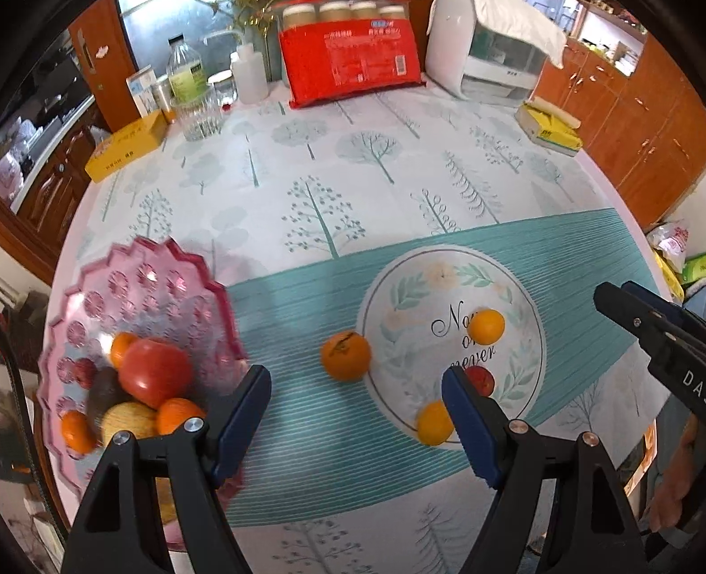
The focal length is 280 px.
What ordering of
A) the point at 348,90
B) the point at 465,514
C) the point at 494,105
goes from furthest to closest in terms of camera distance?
the point at 494,105 > the point at 348,90 > the point at 465,514

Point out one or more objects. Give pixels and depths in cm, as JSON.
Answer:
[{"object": "loose orange", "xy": [346, 355], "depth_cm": 19.8}, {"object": "white plate", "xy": [525, 308], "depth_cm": 25.6}, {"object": "tabletop", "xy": [309, 173], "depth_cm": 32.8}]

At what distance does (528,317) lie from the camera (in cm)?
25.2

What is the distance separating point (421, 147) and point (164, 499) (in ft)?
1.596

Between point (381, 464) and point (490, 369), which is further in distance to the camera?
point (490, 369)

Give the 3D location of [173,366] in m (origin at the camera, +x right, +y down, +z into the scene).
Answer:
(-0.136, 0.059, 0.171)

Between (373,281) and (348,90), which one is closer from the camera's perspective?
(373,281)

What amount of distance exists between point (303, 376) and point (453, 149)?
1.241ft

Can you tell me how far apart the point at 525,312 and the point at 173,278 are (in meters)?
0.347

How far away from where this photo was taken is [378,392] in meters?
0.218

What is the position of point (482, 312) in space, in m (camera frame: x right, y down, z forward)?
(0.115, 0.022, 0.226)

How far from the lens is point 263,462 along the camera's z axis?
0.187 meters

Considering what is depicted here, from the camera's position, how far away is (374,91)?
45.0cm

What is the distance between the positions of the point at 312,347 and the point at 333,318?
32mm

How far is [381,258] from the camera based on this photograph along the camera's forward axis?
275 mm

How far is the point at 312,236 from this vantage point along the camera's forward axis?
0.932 feet

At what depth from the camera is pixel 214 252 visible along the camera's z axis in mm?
273

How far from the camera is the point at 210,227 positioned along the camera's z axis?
11.33 inches
